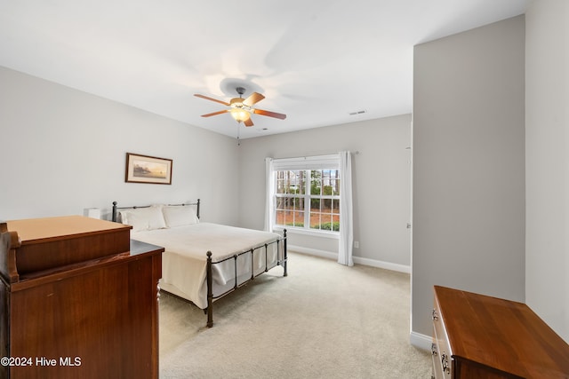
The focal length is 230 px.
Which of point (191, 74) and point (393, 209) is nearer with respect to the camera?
point (191, 74)

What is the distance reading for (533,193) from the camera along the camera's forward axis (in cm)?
155

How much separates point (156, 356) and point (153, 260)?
1.43 feet

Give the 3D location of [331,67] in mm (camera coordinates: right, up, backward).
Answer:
(503, 1323, -2430)

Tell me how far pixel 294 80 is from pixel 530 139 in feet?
7.21

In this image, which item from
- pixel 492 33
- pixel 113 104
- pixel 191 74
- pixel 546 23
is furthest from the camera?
pixel 113 104

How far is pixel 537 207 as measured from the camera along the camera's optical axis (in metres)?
1.51

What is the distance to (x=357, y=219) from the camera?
14.0ft

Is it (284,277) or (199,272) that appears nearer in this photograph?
(199,272)

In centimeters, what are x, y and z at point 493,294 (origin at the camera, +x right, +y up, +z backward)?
(162, -81, -174)

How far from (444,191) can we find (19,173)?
457 centimetres

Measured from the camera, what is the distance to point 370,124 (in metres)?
4.11

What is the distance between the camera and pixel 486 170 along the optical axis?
1774 mm

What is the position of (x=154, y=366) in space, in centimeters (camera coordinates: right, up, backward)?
(-59, -80, -102)

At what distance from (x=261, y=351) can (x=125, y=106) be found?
400 cm

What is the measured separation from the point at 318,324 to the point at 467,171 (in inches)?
78.0

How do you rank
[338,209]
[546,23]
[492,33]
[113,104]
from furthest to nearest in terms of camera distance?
[338,209] → [113,104] → [492,33] → [546,23]

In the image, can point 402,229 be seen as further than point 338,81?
Yes

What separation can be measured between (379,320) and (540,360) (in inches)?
66.7

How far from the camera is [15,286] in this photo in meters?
0.66

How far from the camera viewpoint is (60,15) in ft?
5.78

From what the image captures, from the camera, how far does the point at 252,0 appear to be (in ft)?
5.29

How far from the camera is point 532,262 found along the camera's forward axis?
157 cm
